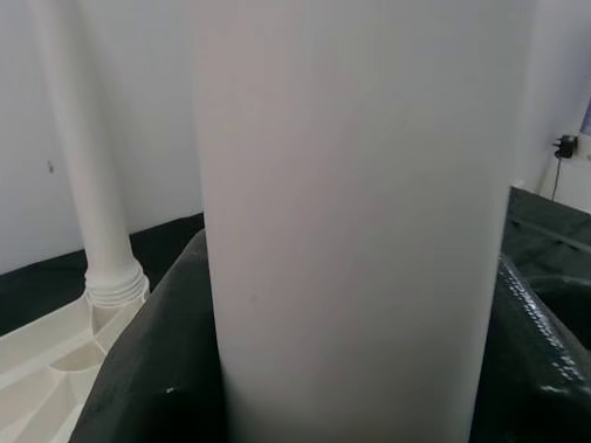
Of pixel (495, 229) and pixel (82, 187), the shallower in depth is pixel (495, 229).
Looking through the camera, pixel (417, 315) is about 56 mm away.
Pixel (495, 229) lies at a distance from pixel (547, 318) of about 15 mm.
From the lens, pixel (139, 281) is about 452 mm away.
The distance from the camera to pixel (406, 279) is 56 mm.
